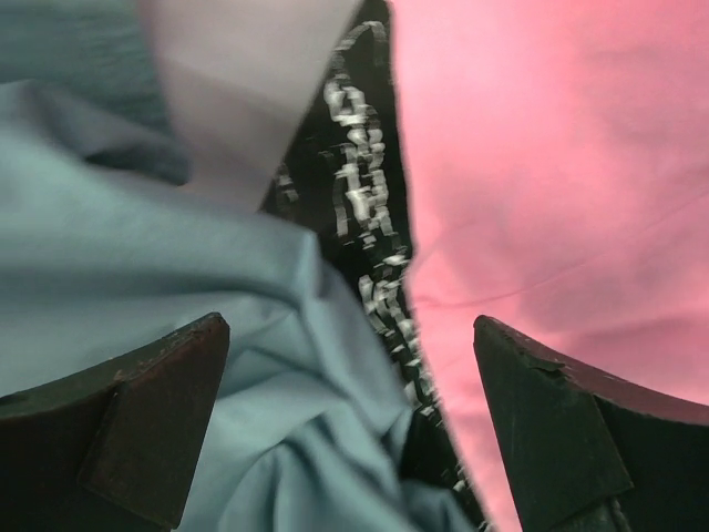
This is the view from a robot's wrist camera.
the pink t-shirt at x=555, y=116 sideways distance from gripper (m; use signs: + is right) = 0.073
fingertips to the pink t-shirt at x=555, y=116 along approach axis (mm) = 59
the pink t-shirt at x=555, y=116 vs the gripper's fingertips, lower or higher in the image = higher
